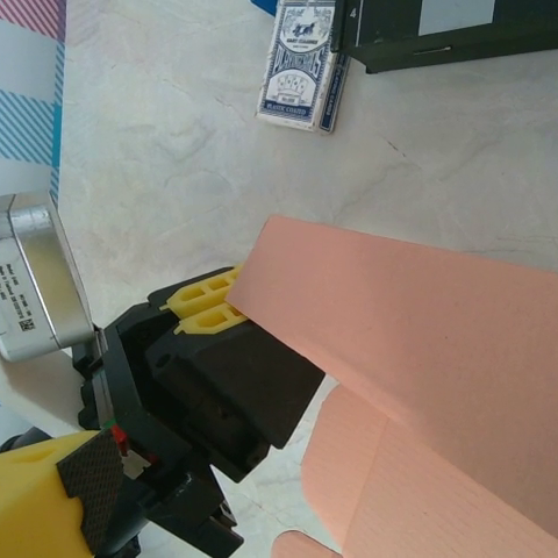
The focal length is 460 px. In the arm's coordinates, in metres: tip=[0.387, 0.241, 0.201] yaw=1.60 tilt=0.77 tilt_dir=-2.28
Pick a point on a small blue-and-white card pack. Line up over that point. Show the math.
Small blue-and-white card pack: pixel (306, 74)
Where the gripper would land: (546, 351)
Error right in the picture ≈ -0.146 m
Error up in the picture ≈ 0.185 m
Picture right, in the arm's axes = (cos(yaw), sin(yaw)) = (cos(1.60), sin(1.60)) = (-0.029, 1.000)
Picture up, in the arm's axes = (-sin(yaw), cos(yaw)) = (-1.000, -0.029)
Move = error right × picture right + error up × picture up = -0.146 × (-0.029, 1.000) + 0.185 × (-1.000, -0.029) = (-0.181, -0.151) m
New position = tip + move = (0.387, 0.241) + (-0.181, -0.151) = (0.206, 0.090) m
Length of the move = √((-0.181)² + (-0.151)²) = 0.236 m
Lined up to begin with (within 0.02 m)? 0.236 ≥ 0.02, so no
